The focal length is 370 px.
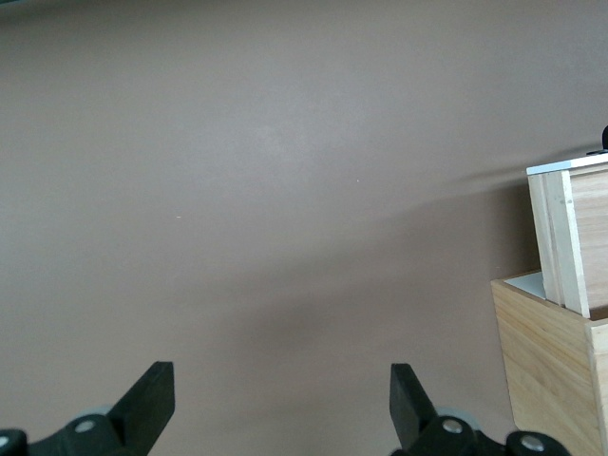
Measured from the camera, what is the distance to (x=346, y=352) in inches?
24.17

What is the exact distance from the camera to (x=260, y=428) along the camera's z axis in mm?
621

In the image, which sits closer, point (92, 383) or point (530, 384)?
point (530, 384)

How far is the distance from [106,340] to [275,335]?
27.7 cm

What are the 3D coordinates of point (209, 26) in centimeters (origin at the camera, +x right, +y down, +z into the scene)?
(-14.7, -31.1, 55.1)

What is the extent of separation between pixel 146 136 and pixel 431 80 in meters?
0.447

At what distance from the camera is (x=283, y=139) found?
0.569 meters

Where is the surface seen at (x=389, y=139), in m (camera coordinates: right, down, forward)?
(0.127, -0.144, 0.571)

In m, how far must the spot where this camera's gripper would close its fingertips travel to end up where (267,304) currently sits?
0.442

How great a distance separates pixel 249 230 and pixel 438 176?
1.024 ft

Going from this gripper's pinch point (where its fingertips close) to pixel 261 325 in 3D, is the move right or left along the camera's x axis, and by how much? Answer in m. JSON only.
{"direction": "left", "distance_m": 0.064}

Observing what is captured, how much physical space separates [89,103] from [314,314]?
19.00 inches

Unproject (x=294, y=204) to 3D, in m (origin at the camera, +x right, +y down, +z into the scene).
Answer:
(-0.019, -0.043, 0.581)

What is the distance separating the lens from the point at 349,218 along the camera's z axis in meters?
0.586

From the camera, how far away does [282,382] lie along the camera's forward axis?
0.614 metres

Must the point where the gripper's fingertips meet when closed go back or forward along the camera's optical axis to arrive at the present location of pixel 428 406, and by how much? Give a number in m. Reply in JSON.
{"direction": "back", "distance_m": 0.047}

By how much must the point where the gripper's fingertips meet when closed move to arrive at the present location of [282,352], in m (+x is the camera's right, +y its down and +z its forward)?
(-0.030, 0.138, 0.444)

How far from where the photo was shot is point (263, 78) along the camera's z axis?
559 mm

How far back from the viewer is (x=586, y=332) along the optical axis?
413 mm

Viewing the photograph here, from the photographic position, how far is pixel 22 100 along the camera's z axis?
0.557 metres

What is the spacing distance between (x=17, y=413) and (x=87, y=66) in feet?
1.884

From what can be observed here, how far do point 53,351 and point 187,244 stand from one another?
0.286m

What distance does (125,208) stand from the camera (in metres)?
0.577
